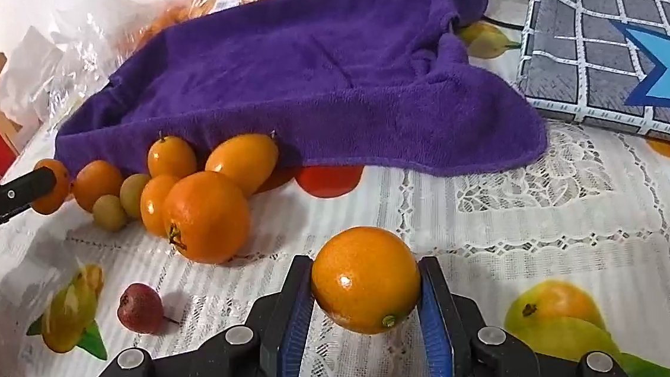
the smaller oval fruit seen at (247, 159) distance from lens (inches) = 7
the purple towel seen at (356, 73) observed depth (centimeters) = 25
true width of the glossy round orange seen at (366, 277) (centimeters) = 3
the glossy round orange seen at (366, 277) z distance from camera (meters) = 0.10
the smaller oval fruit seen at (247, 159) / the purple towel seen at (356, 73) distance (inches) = 4
